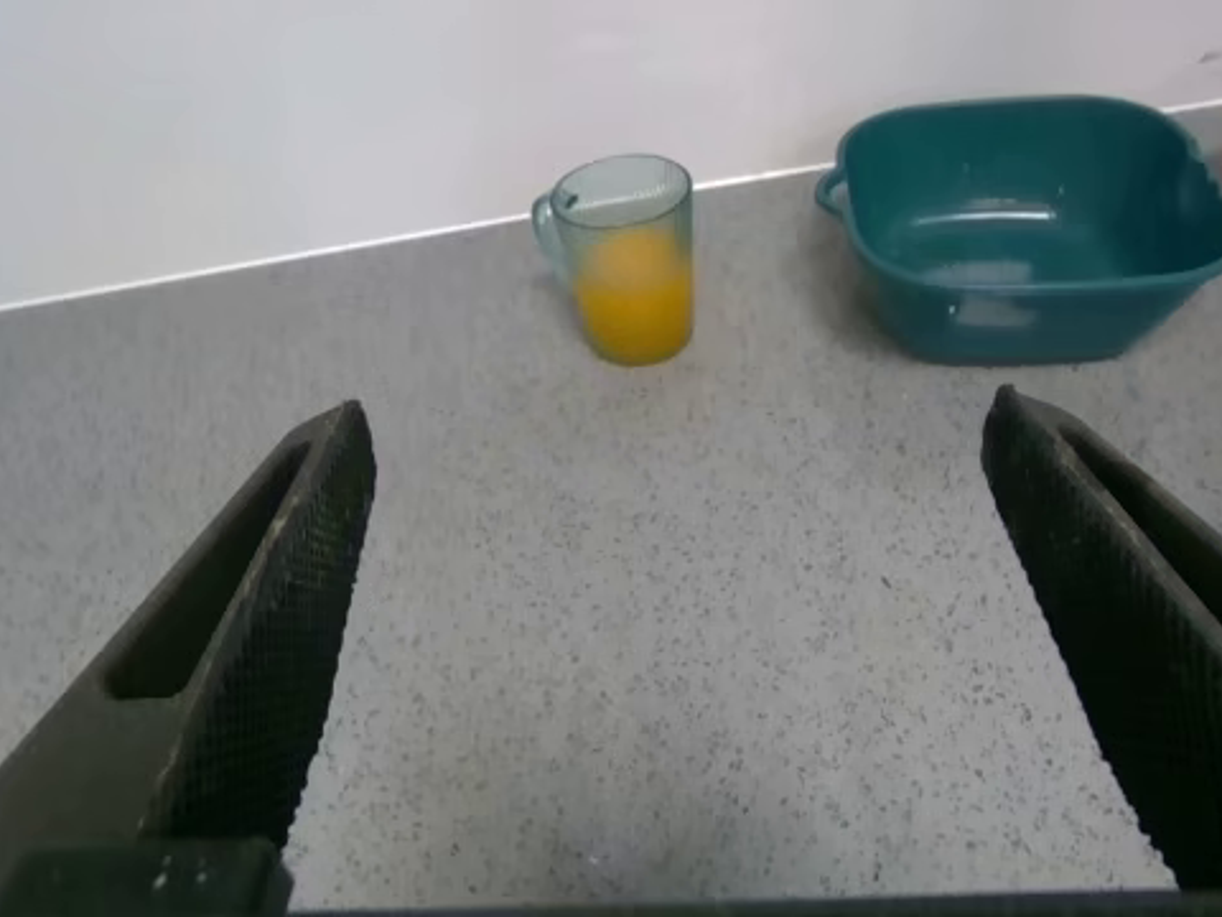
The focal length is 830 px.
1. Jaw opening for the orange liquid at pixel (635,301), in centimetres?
The orange liquid at pixel (635,301) is roughly 7.1 cm across.
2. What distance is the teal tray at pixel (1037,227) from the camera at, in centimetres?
The camera sees the teal tray at pixel (1037,227) at a depth of 56.6 cm.
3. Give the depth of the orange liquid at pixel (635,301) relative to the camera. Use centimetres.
From the viewpoint of this photo, the orange liquid at pixel (635,301) is 49.5 cm away.
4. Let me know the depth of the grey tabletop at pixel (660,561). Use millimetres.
Along the camera's viewing axis, the grey tabletop at pixel (660,561) is 428 mm out.
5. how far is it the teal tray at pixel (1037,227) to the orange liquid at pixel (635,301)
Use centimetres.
The distance from the teal tray at pixel (1037,227) to the orange liquid at pixel (635,301) is 29.6 cm.
